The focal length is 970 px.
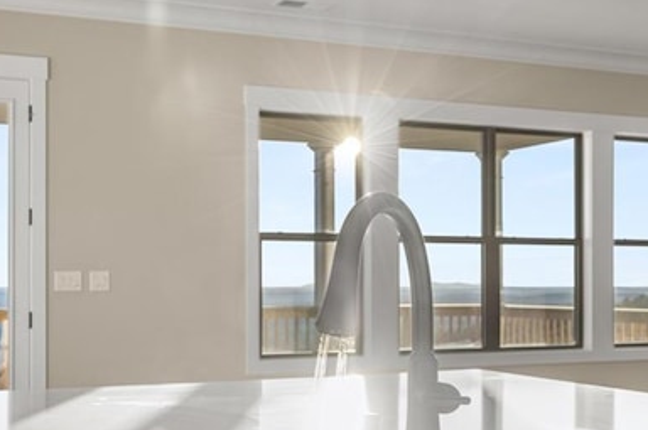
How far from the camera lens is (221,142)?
600 centimetres

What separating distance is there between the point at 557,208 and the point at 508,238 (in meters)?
0.50

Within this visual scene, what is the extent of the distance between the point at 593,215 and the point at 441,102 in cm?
148

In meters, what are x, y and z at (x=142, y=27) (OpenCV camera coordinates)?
(-1.09, -1.12, 5.83)

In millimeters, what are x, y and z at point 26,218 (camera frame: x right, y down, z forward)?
(-1690, 18, 5445)

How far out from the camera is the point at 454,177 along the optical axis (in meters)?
6.87

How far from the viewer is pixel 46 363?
17.8 ft

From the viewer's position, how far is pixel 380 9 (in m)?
6.01

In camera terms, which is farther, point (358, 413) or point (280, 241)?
point (280, 241)

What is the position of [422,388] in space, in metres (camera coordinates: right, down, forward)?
(0.13, 0.23, 1.26)

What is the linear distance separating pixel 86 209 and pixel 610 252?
3.89 m

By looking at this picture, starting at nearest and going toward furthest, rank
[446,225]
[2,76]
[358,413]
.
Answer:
[358,413], [2,76], [446,225]

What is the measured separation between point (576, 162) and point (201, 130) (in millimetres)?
2948

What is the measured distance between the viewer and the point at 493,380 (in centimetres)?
227

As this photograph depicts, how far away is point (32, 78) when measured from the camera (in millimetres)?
5502

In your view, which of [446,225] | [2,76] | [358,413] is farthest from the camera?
[446,225]

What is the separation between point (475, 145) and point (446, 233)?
67 cm

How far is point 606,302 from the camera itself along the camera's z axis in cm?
725

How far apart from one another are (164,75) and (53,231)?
1.17 m

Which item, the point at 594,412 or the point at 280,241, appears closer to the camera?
the point at 594,412

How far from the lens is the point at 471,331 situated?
685 cm

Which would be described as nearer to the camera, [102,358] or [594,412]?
[594,412]

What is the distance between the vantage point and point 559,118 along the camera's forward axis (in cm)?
715
